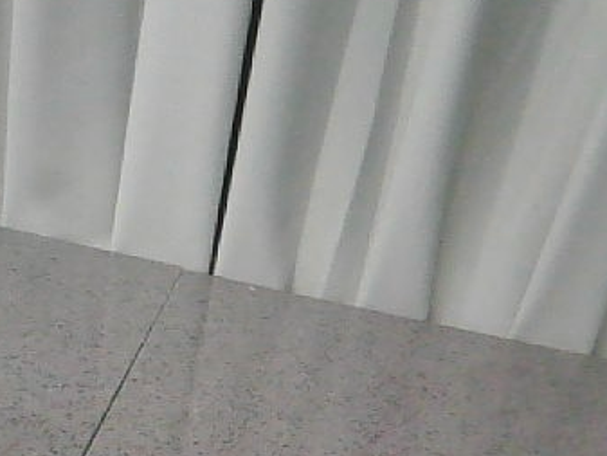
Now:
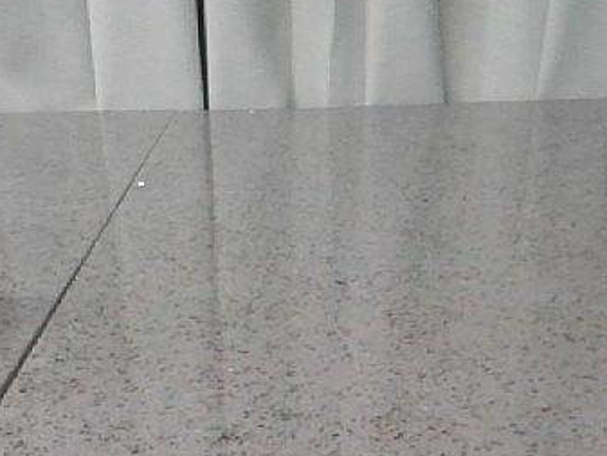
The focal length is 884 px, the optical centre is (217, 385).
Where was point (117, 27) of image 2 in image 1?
[145, 187]
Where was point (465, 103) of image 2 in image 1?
[446, 327]
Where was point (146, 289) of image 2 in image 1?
out of view
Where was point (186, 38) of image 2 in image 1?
[206, 211]
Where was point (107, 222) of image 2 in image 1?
[99, 424]
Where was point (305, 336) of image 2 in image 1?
out of view
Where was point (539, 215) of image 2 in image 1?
out of view
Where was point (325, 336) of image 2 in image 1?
out of view
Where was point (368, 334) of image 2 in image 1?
out of view
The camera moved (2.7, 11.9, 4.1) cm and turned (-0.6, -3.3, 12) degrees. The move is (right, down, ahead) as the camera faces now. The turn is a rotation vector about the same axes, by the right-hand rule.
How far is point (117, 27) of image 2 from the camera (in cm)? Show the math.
In image 1: (145, 187)
Lens distortion: small
Corrected for the turn = (145, 187) rotated by (0.6, 3.3, -12) degrees = (155, 192)
Disparity in y = 192 - 27 = 165 px
Pixels from centre = 192 - 385 = -193 px
Depth = (focal length * move down - pixels from centre * move ahead) / disparity = (884 * 11.9 - (-193) * 4.1) / 165 = (10519.6 - (-791.3)) / 165 = 11310.9 / 165 = 68.6 cm
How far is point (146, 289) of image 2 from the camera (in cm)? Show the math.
In image 1: out of view, so can't triangulate
Estimated depth: about 40.2 cm
